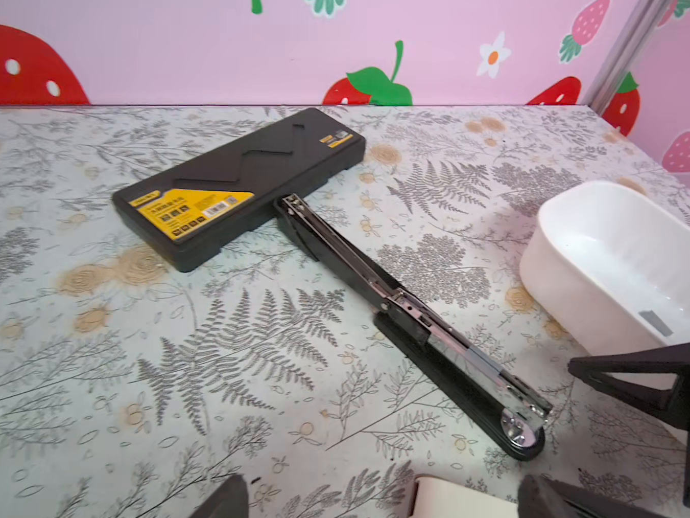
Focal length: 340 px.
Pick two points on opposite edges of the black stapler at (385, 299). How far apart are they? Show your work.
True size ≈ 28.9 cm
Endpoints: (276, 201), (544, 442)
Apparent size = √((544 - 276)² + (442 - 201)²) = 360 px
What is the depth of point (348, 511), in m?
0.209
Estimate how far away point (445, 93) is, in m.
0.582
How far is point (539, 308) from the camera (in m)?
0.329
